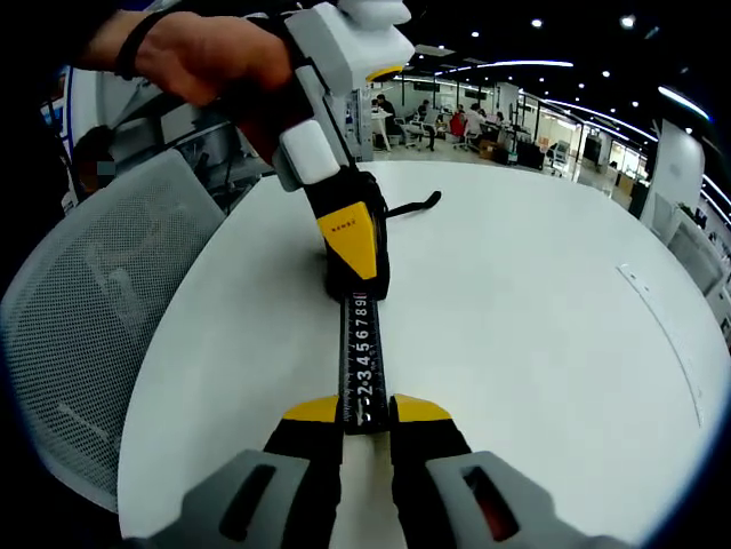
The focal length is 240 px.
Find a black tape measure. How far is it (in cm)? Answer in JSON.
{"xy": [363, 399], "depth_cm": 11.2}
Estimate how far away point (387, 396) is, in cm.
13.1
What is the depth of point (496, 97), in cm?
385.8
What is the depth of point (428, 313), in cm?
17.8
